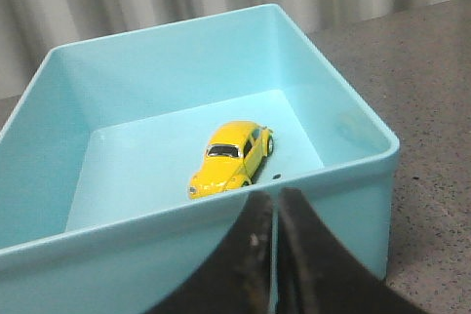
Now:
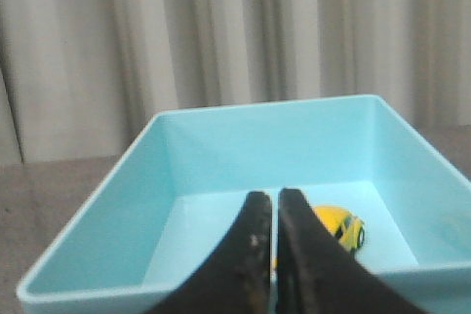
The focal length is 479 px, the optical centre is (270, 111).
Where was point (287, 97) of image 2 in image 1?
[193, 11]
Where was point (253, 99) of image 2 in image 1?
[157, 19]
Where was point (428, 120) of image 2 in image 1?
[334, 18]
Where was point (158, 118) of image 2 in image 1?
[53, 54]
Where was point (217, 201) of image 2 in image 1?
[134, 128]
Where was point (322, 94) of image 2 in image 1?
[227, 5]
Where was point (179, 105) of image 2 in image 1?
[80, 35]
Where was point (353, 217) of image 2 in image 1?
[261, 128]
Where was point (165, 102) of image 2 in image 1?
[64, 33]
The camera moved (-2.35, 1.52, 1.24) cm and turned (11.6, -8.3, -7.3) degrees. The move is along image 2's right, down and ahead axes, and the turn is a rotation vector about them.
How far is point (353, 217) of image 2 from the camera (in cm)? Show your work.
Same point in image 1: (261, 128)
Lens distortion: small
With the camera's turn undone = (261, 128) rotated by (-11.6, 8.3, 7.3) degrees = (323, 231)
Disparity in x = 323 - 353 = -30 px
Pixels from centre = 323 - 270 = 53 px
Depth = (focal length × move right - pixels from centre × move ahead) / disparity = (479 × (-2.35) - 53 × 1.24) / (-30) = (-1125.65 - 65.72) / (-30) = -1191.37 / (-30) = 39.7 cm
